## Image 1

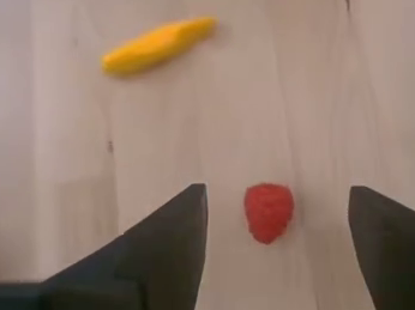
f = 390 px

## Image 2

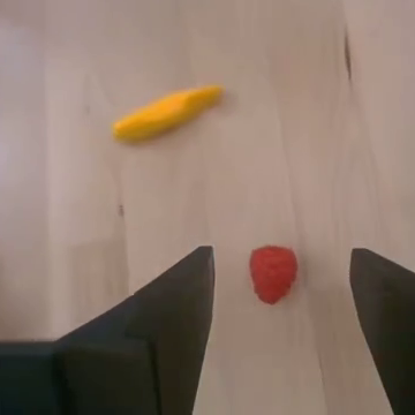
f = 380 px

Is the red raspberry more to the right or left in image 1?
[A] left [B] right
B
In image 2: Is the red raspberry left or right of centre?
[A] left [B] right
B
